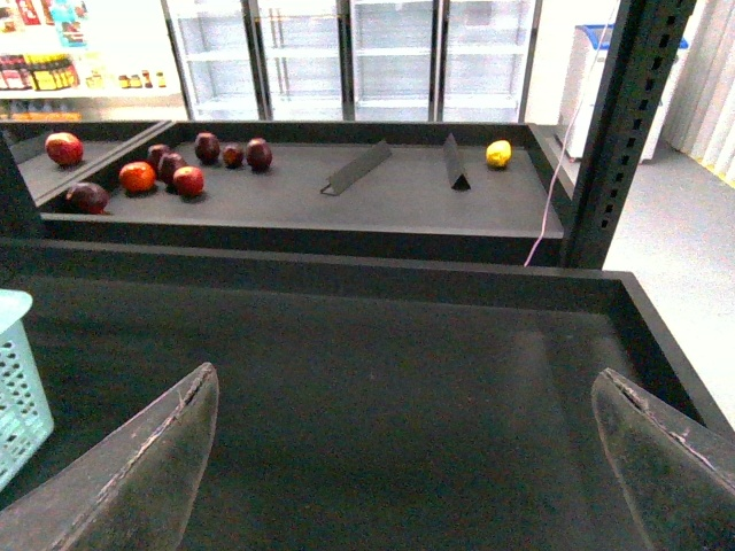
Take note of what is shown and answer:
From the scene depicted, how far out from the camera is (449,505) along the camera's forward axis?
48.3 cm

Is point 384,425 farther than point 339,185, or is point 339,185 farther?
point 339,185

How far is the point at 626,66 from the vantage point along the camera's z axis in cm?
59.3

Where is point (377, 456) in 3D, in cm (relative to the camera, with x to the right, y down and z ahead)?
(1.1, 20.5, 53.4)

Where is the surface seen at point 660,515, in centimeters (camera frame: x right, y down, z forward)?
(5.2, 4.2, 8.0)

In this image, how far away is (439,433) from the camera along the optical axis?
559 mm

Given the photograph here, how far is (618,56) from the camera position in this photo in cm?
59.5

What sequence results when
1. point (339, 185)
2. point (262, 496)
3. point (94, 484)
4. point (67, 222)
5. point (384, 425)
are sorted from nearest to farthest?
point (94, 484), point (262, 496), point (384, 425), point (67, 222), point (339, 185)

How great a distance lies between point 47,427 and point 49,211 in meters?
0.688

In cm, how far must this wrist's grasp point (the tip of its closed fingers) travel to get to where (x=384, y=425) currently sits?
49.5

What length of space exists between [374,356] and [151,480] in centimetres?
60.7

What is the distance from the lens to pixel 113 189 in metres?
1.222

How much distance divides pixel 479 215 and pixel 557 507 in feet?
2.234

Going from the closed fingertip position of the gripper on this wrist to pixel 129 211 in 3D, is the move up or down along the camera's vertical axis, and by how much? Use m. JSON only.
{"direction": "up", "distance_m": 0.190}

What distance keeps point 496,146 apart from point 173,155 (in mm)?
883

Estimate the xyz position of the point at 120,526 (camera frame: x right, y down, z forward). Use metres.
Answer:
(-0.036, 0.036, 0.066)

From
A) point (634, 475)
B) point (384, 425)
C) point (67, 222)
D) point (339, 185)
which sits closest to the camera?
point (634, 475)

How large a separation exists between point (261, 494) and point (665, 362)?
0.516 metres

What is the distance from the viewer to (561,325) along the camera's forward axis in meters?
0.725

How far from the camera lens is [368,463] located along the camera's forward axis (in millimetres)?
527

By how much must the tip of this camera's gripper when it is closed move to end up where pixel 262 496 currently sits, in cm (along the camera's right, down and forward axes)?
(-12.2, 21.1, 39.3)

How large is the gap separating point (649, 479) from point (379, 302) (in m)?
0.698

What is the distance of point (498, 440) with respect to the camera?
550 mm

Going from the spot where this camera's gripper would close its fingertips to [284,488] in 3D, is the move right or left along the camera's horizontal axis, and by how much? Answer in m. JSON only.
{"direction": "left", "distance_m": 0.100}

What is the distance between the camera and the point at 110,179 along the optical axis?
1.218 metres

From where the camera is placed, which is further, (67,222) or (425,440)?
(67,222)

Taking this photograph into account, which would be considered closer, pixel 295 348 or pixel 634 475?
pixel 634 475
